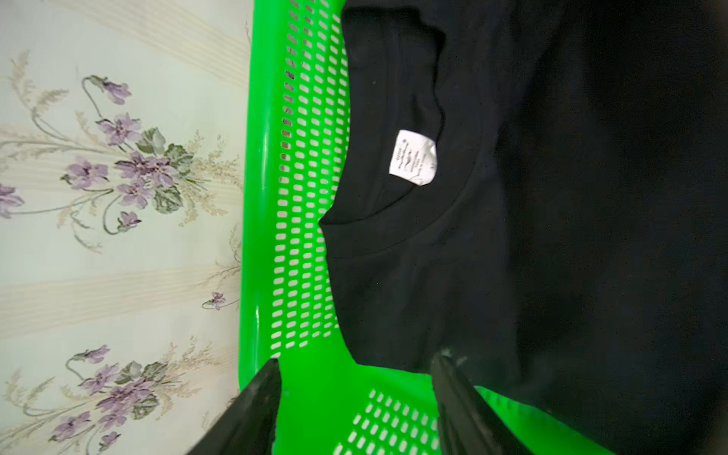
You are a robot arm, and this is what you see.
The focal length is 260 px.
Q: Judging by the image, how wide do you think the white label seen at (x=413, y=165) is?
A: about 0.031m
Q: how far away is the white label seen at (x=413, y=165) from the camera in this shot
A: about 0.172m
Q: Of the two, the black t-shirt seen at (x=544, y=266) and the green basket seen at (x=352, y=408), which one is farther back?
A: the green basket
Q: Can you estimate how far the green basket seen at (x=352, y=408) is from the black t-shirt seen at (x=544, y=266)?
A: about 0.157m
